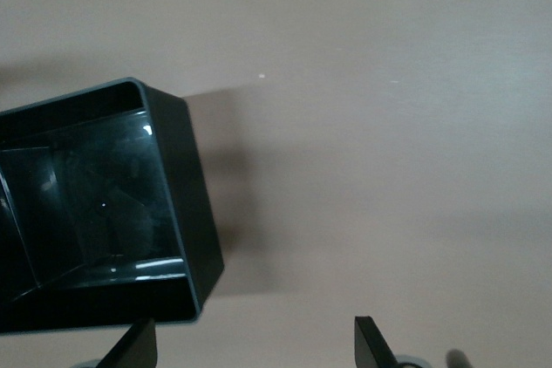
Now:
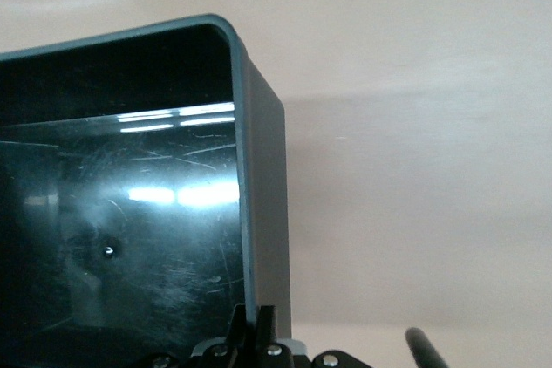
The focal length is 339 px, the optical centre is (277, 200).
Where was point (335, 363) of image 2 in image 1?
on the gripper
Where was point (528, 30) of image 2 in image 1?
out of view
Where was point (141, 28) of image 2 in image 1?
moved
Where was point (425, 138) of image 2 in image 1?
[480, 76]
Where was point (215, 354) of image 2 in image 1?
on the gripper
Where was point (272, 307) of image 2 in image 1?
on the gripper
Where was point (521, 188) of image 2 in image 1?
out of view
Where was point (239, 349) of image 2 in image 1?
on the gripper
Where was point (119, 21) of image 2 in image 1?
out of view
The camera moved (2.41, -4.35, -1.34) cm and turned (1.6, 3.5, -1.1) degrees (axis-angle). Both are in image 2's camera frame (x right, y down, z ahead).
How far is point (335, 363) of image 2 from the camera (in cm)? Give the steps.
In image 1: it moves with the camera, so can't triangulate
Depth by eye: about 10.7 cm
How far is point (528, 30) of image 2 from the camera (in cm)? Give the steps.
In image 1: out of view, so can't triangulate
Depth by eye: about 32.6 cm
